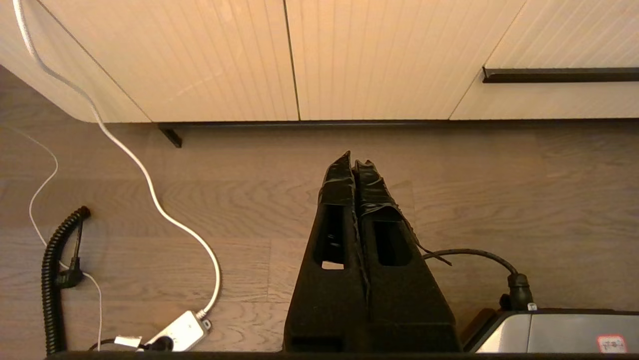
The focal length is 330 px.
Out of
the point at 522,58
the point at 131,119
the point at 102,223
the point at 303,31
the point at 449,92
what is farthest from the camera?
the point at 102,223

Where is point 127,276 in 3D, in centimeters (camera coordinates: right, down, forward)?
(-41.4, 19.2, 68.5)

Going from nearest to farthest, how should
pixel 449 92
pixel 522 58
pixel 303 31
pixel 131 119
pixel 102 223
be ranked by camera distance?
pixel 303 31, pixel 522 58, pixel 449 92, pixel 131 119, pixel 102 223

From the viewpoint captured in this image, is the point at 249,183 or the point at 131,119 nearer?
the point at 131,119

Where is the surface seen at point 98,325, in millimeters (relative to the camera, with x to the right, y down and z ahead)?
(-456, 284, 654)

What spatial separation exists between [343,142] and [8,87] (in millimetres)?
910

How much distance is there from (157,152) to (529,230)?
87.0 cm

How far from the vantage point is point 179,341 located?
606 mm

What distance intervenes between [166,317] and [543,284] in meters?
0.77

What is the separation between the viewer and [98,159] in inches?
30.66

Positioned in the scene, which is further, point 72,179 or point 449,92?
point 72,179

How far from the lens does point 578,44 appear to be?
1.545ft

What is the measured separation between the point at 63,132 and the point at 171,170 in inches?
12.45

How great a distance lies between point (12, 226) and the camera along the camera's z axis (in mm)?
733

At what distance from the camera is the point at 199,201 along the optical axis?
73.8cm

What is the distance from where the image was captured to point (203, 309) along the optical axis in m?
0.65

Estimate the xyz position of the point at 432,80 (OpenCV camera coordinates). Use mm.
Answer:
(185, -175, 547)

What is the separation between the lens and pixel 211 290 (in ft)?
2.19

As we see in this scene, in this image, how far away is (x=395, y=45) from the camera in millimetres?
472

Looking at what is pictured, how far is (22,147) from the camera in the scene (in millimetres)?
800

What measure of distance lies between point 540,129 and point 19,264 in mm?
1239

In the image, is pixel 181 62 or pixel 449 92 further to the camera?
pixel 449 92

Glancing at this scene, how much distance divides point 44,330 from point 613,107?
121.2 centimetres
